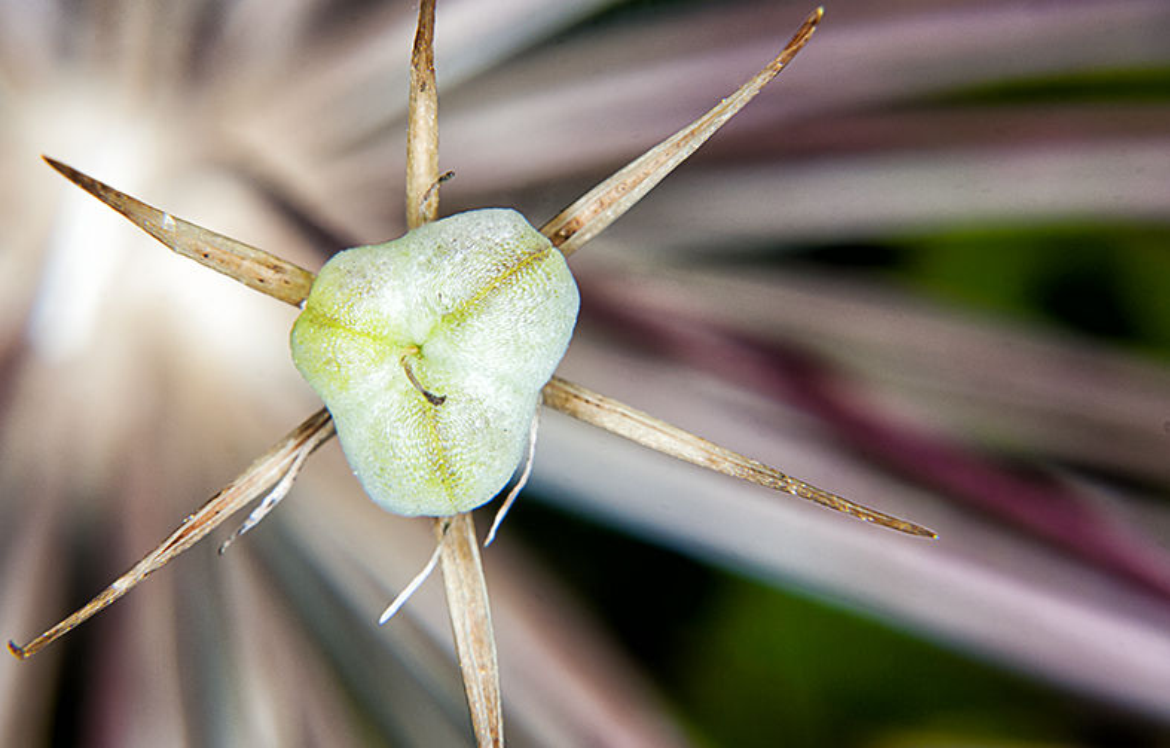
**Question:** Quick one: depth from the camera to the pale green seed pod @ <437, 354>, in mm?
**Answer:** roughly 32 mm

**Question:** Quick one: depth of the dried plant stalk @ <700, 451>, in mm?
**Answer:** roughly 33 mm

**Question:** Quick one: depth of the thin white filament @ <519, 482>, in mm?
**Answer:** roughly 37 mm

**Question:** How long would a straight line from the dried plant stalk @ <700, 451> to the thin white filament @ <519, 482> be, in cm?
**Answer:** roughly 0.6 cm

